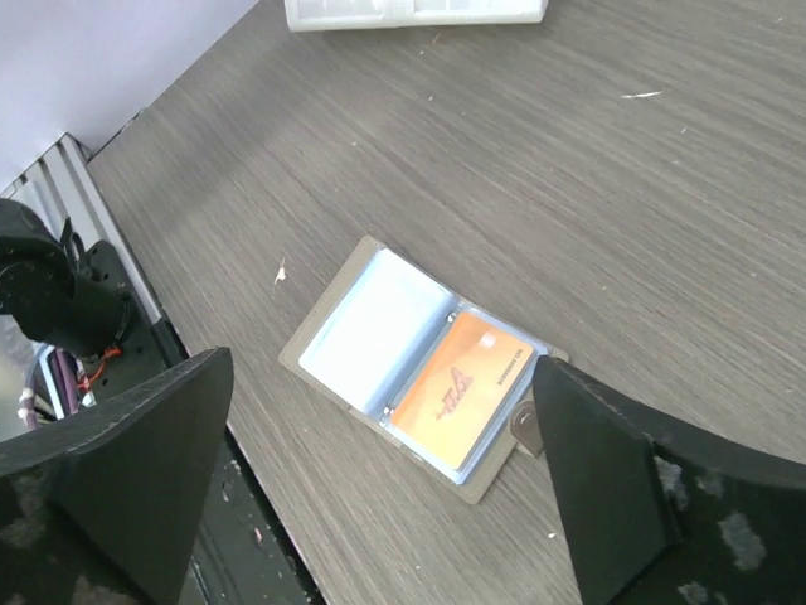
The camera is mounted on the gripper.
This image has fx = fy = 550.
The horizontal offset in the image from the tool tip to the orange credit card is 1.6 in to the right.
